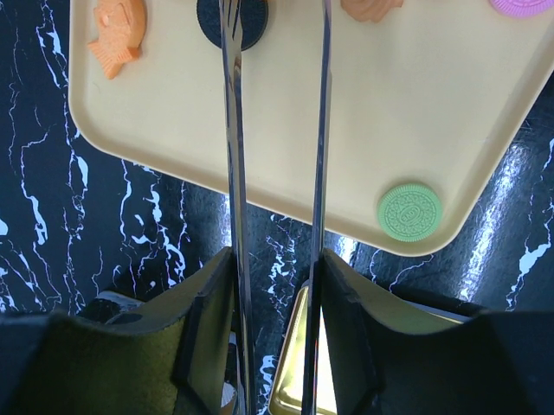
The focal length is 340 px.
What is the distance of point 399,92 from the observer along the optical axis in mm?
222

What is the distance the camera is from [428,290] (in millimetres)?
276

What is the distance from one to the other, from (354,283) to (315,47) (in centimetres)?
17.6

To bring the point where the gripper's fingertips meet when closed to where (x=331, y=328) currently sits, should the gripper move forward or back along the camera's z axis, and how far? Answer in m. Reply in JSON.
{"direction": "back", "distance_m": 0.033}

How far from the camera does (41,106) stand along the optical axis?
0.28 meters

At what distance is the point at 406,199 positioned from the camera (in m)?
0.24

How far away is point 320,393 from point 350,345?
293mm

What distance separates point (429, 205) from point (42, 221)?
13.67 inches

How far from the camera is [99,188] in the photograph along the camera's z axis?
298 mm

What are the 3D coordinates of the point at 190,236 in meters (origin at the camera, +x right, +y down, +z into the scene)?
(-0.079, 0.022, 0.299)

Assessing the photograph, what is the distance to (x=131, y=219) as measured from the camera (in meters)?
0.30

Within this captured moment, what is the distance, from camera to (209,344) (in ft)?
0.31

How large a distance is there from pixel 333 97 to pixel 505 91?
0.350 ft

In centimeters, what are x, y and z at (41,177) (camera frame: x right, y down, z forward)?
(-21.8, -3.1, 30.6)

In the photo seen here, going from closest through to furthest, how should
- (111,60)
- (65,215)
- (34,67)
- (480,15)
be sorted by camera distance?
(480,15)
(111,60)
(34,67)
(65,215)

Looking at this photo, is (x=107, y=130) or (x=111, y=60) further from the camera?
(x=107, y=130)

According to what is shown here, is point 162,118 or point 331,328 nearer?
point 331,328

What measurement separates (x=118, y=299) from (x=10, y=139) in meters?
0.17

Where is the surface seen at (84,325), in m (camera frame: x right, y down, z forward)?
(-0.024, 0.014, 0.040)

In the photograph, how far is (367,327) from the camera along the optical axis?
0.07m

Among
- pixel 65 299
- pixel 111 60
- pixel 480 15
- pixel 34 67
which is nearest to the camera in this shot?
pixel 480 15

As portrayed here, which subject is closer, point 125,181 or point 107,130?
point 107,130

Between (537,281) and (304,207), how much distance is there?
0.19 metres

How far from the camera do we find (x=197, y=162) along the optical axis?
10.55 inches

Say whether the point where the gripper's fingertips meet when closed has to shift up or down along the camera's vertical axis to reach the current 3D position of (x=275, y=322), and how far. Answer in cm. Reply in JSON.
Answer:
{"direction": "down", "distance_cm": 8.6}

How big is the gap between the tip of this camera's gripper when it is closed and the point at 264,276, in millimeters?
157

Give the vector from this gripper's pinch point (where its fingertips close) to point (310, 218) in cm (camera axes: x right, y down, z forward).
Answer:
(2.5, -1.4, 11.2)
